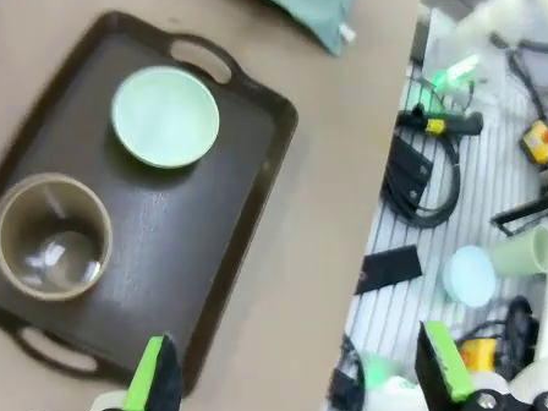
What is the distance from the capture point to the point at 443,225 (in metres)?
0.820

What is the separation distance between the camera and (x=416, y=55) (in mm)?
914

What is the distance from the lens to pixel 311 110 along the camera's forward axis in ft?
1.958

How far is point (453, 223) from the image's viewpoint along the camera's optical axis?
32.77 inches

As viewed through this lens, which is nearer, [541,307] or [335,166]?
[335,166]

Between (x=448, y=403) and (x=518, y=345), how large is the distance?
817 millimetres

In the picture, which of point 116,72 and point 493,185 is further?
point 493,185

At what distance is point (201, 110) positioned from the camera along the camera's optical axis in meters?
0.479

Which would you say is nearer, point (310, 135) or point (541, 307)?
point (310, 135)

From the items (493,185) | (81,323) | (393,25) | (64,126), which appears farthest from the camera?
(493,185)

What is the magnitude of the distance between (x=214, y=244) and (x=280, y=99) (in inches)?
7.93

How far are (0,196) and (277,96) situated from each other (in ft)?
1.157

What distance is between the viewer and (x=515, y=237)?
0.734 metres

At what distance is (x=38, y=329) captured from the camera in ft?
1.322

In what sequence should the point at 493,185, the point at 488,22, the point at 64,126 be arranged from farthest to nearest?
1. the point at 493,185
2. the point at 488,22
3. the point at 64,126

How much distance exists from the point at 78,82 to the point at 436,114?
661mm

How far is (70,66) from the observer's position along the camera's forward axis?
466 mm

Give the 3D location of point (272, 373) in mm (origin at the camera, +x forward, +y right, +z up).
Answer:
(487, -2, -194)

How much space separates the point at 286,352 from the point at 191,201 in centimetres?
20.8

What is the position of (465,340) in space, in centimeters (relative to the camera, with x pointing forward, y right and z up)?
(73.0, 34.5, -24.7)

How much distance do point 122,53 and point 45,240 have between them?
248mm

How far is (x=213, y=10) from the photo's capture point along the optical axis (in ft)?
1.901

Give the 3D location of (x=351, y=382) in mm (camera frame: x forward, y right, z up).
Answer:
(637, 118, -271)
